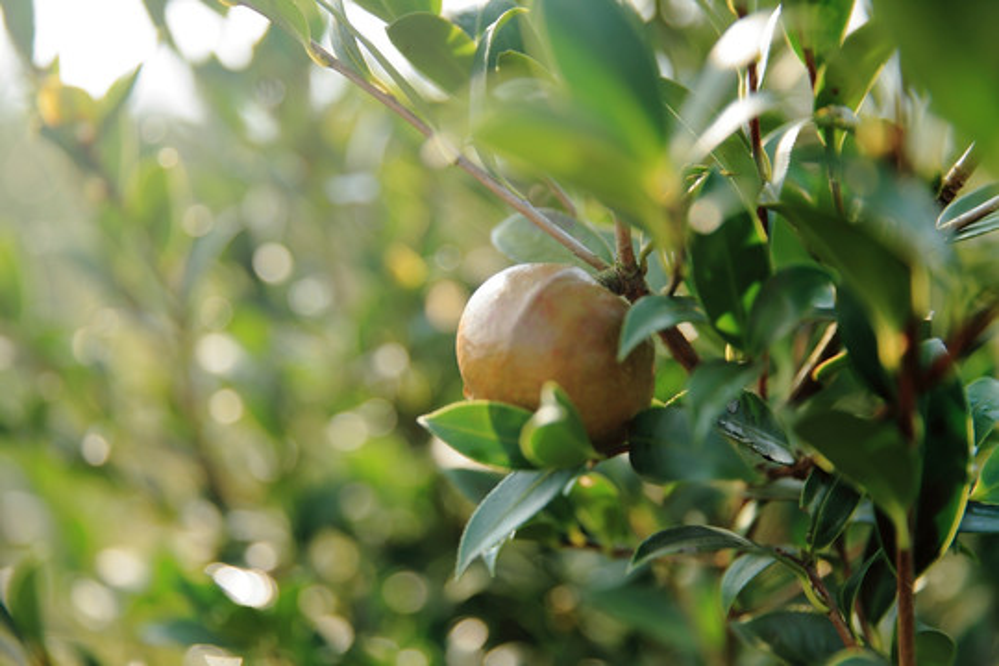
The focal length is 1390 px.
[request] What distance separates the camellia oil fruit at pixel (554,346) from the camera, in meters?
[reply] Close to 0.265 m.
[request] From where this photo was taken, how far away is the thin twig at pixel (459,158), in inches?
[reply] 11.0 in from the camera.
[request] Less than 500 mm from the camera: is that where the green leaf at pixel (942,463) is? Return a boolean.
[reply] True
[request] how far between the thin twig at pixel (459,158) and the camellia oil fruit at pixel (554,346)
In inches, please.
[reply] roughly 1.8 in
